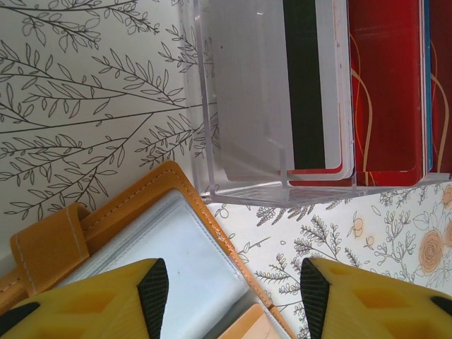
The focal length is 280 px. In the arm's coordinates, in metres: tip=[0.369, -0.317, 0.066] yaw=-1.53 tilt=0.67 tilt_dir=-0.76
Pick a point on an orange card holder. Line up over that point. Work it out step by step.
Orange card holder: pixel (141, 212)
Where the gripper would land: (192, 245)
Error right in the picture ≈ -0.021 m
Error up in the picture ≈ 0.017 m
Picture right, in the arm's axes = (cos(yaw), sin(yaw)) = (cos(-1.53), sin(-1.53)) = (0.041, -0.999)
Picture up, in the arm's axes = (-sin(yaw), cos(yaw)) = (0.999, 0.041)
Move = error right × picture right + error up × picture up = -0.021 × (0.041, -0.999) + 0.017 × (0.999, 0.041) = (0.016, 0.022) m
Goal = tip + move = (0.369, -0.317) + (0.016, 0.022) = (0.385, -0.295) m
Length of the move = √(0.016² + 0.022²) = 0.027 m
Lined up to begin with (within 0.02 m)? 0.027 ≥ 0.02, so no
